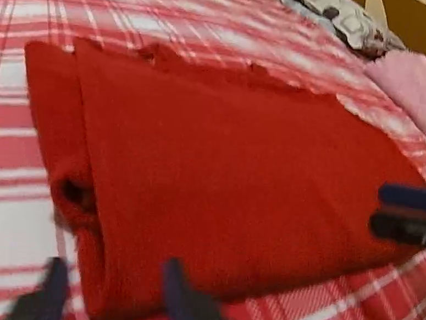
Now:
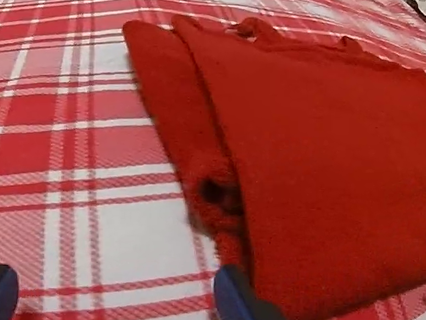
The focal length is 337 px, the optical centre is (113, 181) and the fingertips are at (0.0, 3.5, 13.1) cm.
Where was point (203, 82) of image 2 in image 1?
[82, 98]
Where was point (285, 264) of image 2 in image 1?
[140, 259]
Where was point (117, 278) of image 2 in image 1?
out of view
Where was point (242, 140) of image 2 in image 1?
[107, 148]
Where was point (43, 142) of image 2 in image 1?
out of view
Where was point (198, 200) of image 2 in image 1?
[61, 199]
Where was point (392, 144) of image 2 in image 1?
[279, 159]
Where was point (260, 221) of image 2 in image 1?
[113, 219]
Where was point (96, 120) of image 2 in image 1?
out of view
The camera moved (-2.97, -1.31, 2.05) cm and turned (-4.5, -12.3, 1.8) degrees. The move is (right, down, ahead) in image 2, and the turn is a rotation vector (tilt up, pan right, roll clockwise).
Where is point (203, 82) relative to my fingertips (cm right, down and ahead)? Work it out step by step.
Match in image 1: (82, 98)
Lens distortion: too large to triangulate
Estimated depth ≈ 19.4 cm
Right of the camera ≈ 5.5 cm
Down from the camera ≈ -6.0 cm
Offset = (right, down, depth) - fingertips = (5.5, -6.0, 19.4) - (0.0, 3.5, 13.1) = (5.5, -9.5, 6.3) cm
Between the fingers? no
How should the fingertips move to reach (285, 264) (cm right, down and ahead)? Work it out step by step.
Match in image 1: (140, 259)
Lens distortion: too large to triangulate
Estimated depth ≈ 13.6 cm
Right of the camera ≈ 7.9 cm
Down from the camera ≈ 3.8 cm
Offset = (right, down, depth) - fingertips = (7.9, 3.8, 13.6) - (0.0, 3.5, 13.1) = (7.9, 0.3, 0.5) cm
Between the fingers? no
